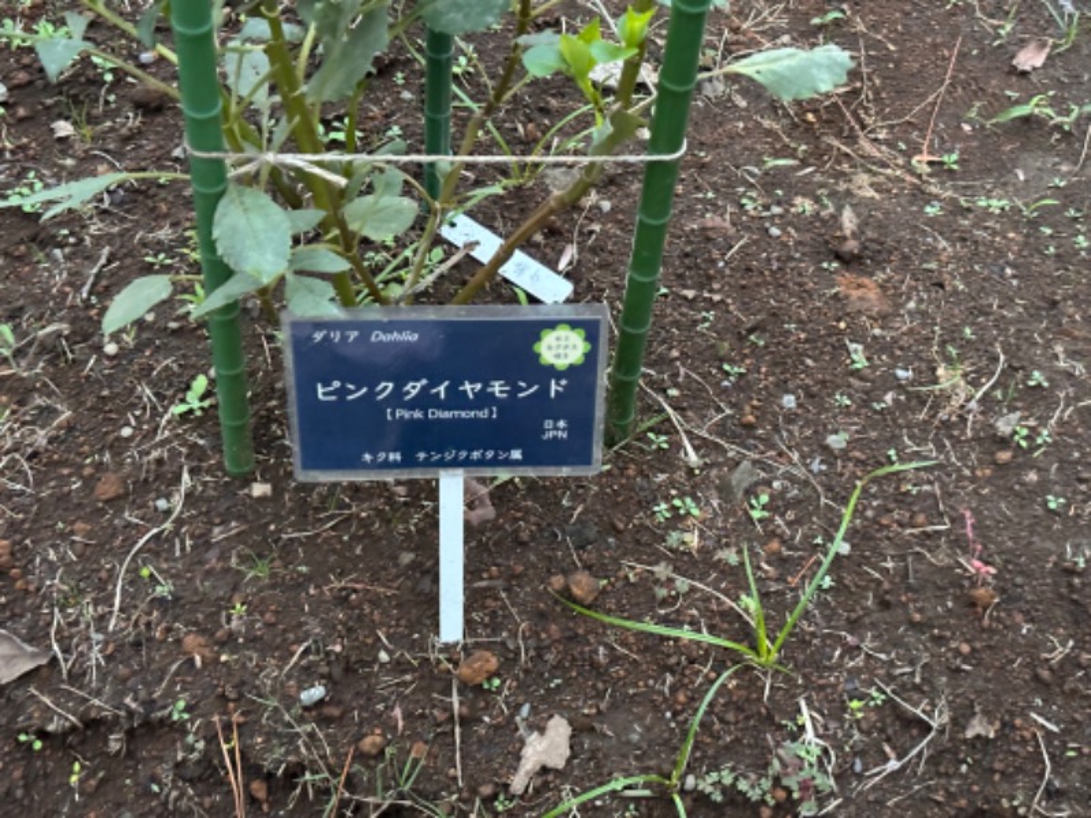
Query: distance the dry fallen leaf seen at (543,753) and the green bamboo stake seen at (437,104)
A rough figure will do.
Result: That's roughly 17 in.
Query: distance the navy blue plant label seen at (447,391) and the dried twig seen at (145,543)
A rough figure will do.
Result: That's roughly 9 in.
Query: distance the green leaf seen at (797,70) and the green seedling seen at (757,622)
A rough figure will do.
Result: That's roughly 13 in.
Query: distance the surface at (817,689) and the surface at (1030,27)
A rough figure will do.
Result: That's roughly 28 in.
Query: distance the surface at (735,259) and the surface at (517,604)
A rough figure will do.
Result: That's roughly 13 in.
Query: What's the depth of the dry fallen leaf seen at (543,753) in this frame? A rough figure will do.
Result: 43 in or so.
Query: Check whether the green leaf seen at (797,70) lies at a greater depth than the green bamboo stake seen at (437,104). Answer yes or no.
Result: no
Query: Between the green seedling seen at (757,622) and the surface at (735,259), which is nearer the lens?
Result: That's the green seedling seen at (757,622).
